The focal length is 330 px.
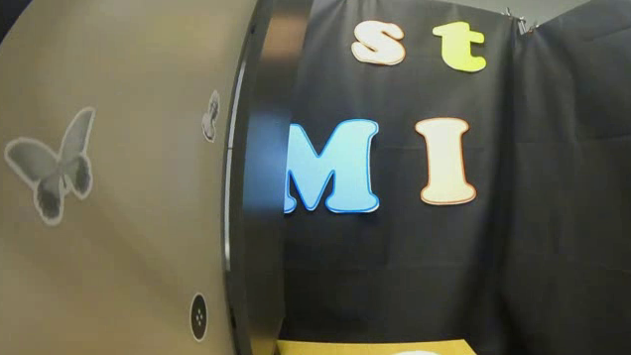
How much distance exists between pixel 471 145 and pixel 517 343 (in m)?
0.700

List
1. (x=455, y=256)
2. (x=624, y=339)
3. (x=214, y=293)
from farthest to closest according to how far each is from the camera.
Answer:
1. (x=455, y=256)
2. (x=624, y=339)
3. (x=214, y=293)

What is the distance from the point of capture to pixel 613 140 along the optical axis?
53.9 cm

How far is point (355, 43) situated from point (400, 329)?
40.00 inches

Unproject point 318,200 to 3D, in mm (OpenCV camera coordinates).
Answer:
(9, 69, 843)

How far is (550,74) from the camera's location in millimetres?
791

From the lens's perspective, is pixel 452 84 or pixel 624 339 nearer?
pixel 624 339

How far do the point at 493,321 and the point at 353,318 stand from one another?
0.421m

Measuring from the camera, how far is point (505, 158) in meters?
0.846

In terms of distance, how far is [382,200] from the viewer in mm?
841

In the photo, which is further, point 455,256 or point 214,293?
point 455,256

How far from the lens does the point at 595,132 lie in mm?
600

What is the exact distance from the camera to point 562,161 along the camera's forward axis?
2.291ft

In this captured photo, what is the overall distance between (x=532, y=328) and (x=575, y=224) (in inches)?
13.93

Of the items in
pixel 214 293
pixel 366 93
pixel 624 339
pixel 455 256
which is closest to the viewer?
pixel 214 293

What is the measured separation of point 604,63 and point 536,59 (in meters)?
0.314

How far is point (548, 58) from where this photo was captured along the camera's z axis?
805mm

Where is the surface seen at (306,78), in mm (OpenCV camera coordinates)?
(-40, -344, 942)

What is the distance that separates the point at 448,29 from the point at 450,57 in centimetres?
16.4

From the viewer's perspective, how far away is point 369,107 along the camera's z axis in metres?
0.912

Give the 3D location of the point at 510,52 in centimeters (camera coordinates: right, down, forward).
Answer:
(69.2, -58.0, 96.3)

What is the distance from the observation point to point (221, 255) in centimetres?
29.7

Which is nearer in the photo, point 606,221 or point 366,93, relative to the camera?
point 606,221
